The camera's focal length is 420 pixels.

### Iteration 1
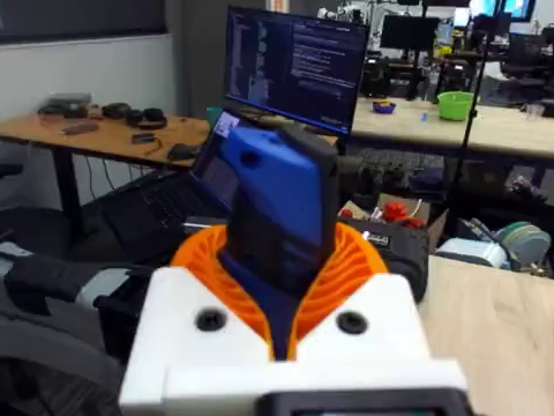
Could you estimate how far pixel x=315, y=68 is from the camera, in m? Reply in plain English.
Roughly 1.45 metres.

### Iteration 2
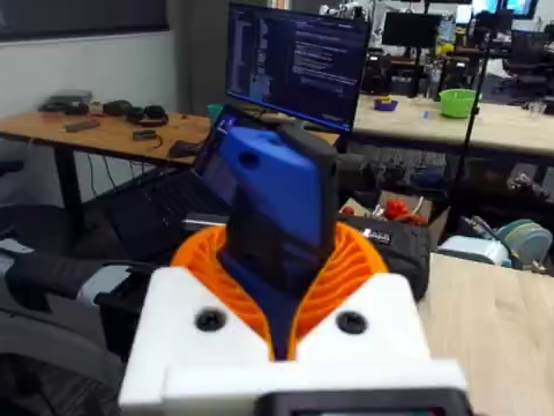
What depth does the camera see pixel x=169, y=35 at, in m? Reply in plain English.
Estimated at 3.23 metres.
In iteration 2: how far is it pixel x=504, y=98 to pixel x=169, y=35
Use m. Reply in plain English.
Somewhere around 4.54 metres.
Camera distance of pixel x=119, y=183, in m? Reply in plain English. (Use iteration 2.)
The camera is 2.99 metres from pixel x=119, y=183.
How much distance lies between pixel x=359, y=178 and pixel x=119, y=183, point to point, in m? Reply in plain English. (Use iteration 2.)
Just about 1.68 metres.
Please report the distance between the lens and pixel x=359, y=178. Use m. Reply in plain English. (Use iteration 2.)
About 2.67 metres from the camera.
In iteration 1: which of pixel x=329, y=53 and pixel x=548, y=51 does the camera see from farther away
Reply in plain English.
Pixel x=548, y=51 lies farther out.
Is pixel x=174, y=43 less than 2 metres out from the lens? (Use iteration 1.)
No.
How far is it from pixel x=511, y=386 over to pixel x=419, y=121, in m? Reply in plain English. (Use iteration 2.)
It comes to 1.86 metres.
